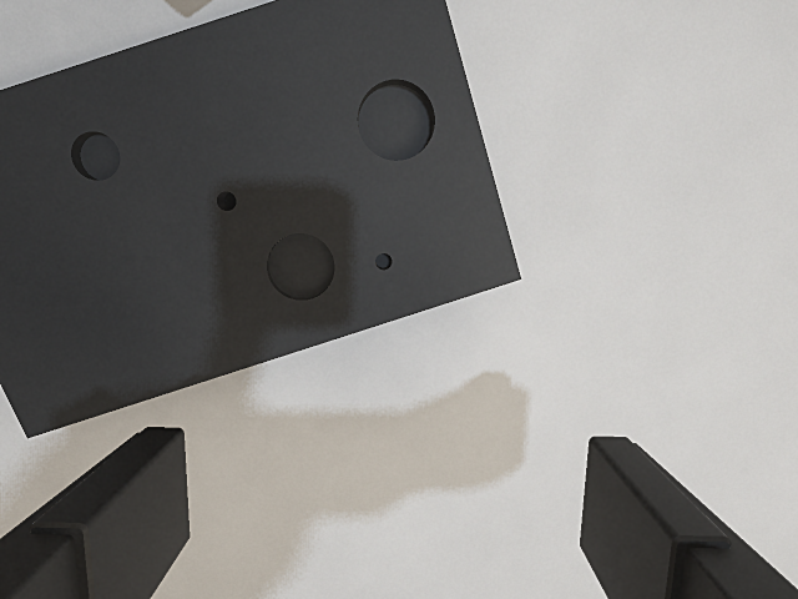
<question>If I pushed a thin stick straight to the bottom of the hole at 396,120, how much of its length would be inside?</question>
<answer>0.7 cm</answer>
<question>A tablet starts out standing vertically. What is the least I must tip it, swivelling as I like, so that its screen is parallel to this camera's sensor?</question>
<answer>79°</answer>
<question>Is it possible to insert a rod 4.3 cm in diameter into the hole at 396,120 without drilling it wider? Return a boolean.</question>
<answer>false</answer>
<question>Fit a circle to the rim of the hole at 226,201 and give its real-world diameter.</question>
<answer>0.5 cm</answer>
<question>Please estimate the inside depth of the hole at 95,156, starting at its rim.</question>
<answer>0.5 cm</answer>
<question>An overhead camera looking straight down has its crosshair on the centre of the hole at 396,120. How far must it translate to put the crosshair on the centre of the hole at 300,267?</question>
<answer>5.0 cm</answer>
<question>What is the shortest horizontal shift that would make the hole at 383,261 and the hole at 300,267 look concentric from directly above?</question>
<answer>2.4 cm</answer>
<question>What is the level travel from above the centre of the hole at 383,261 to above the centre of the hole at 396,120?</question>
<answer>4.0 cm</answer>
